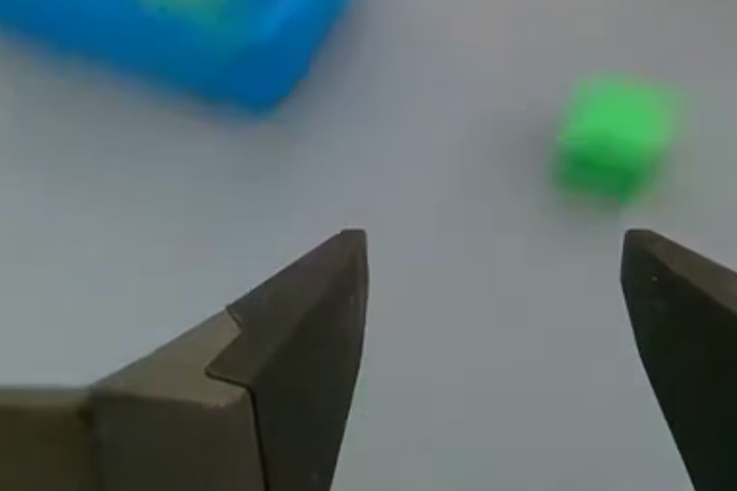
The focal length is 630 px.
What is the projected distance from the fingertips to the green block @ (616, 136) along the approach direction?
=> Approx. 10.3 centimeters
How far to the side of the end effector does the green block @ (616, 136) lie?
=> Right by 4.9 centimeters
